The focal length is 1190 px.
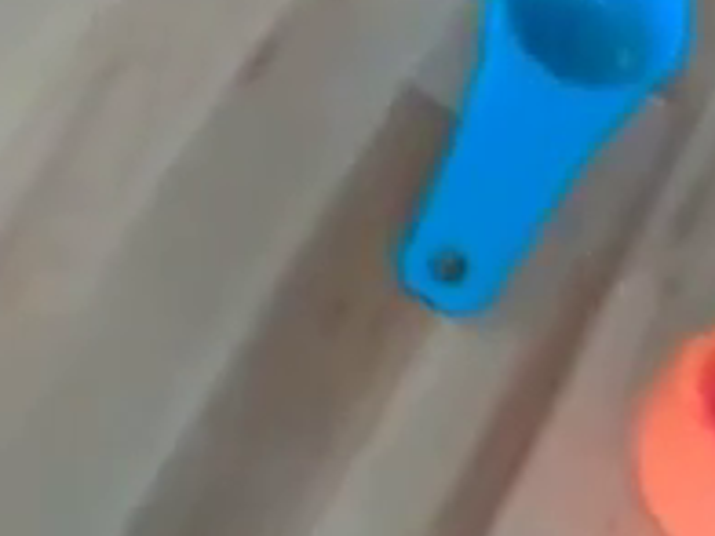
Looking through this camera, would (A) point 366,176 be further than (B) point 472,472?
Yes

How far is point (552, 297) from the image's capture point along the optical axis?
0.366 m

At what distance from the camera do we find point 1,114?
334 mm

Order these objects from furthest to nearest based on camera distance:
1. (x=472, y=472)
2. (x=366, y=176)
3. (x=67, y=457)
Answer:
(x=366, y=176) → (x=472, y=472) → (x=67, y=457)

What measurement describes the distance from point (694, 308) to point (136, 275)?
0.176 meters

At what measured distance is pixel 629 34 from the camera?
38.8 centimetres

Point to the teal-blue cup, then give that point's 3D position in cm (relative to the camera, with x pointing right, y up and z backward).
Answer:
(549, 71), at (5.6, 5.7, -36.3)

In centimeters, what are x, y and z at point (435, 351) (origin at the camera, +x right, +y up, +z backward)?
(2.2, -2.5, -34.8)

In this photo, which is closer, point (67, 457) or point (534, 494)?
point (67, 457)

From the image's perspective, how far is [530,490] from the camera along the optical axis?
34.0cm

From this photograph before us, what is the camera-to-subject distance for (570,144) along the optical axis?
1.171 feet

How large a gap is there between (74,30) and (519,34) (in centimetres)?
13.1

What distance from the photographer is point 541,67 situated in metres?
0.359

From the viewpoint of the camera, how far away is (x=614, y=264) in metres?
0.377

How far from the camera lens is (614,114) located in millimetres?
362

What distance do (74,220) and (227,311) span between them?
0.162 ft

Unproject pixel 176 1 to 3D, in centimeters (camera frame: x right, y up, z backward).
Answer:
(-5.5, 7.9, -36.5)

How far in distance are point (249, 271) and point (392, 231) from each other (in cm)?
4.7
